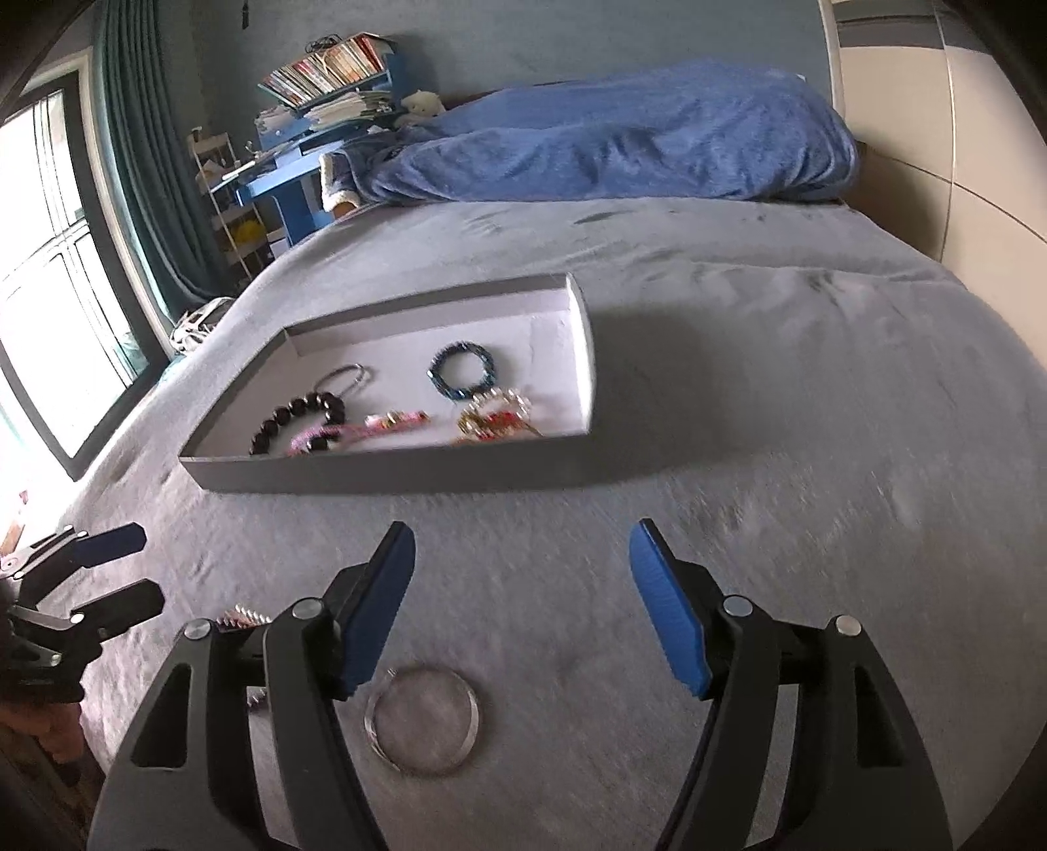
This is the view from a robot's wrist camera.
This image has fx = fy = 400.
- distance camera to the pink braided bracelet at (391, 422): 0.25m.
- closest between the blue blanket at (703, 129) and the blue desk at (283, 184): The blue blanket.
